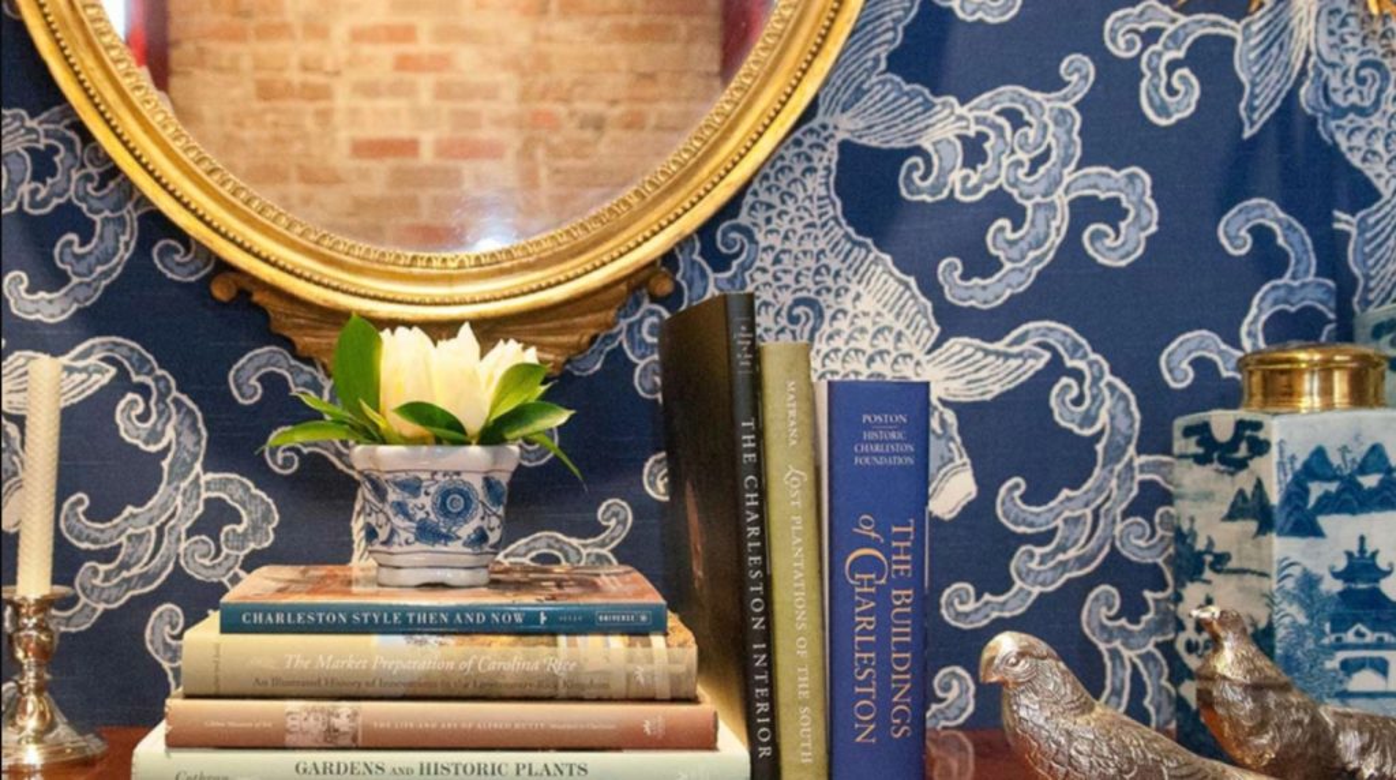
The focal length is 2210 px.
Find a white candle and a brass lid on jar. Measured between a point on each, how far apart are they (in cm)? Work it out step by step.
White candle: pixel (41, 477), depth ≈ 121.1 cm
Brass lid on jar: pixel (1313, 378), depth ≈ 118.2 cm
Offset in the image plane ≈ 69.1 cm
Depth offset = 121.1 - 118.2 = 2.9 cm
Total distance = sqrt(offset in the image plane^2 + depth offset^2) = sqrt(69.1^2 + 2.9^2) = 69.2 cm
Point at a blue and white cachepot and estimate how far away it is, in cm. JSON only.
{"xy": [432, 512], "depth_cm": 113.0}
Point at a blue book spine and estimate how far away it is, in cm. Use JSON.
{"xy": [441, 619], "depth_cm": 107.8}
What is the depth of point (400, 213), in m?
1.28
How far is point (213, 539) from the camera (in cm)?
129.4
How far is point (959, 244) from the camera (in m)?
1.32
